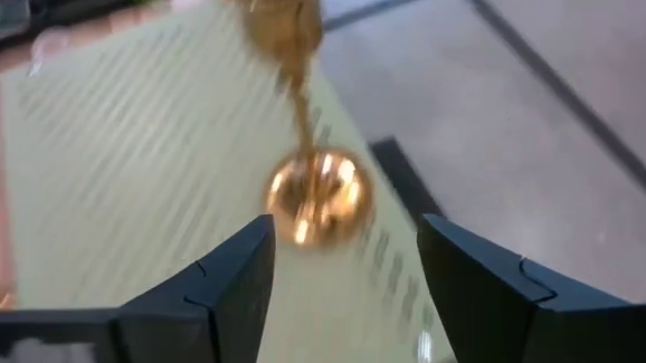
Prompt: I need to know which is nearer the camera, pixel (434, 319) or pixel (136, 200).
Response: Looking at pixel (434, 319) and pixel (136, 200), what sits nearer the lens is pixel (434, 319).

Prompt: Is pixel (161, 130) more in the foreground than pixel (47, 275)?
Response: No.

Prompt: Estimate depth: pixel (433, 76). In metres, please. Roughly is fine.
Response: In this image, the depth of pixel (433, 76) is roughly 1.47 m.

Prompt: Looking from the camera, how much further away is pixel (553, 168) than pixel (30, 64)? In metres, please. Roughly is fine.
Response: Compared with pixel (30, 64), pixel (553, 168) is farther from the lens by 0.80 m.

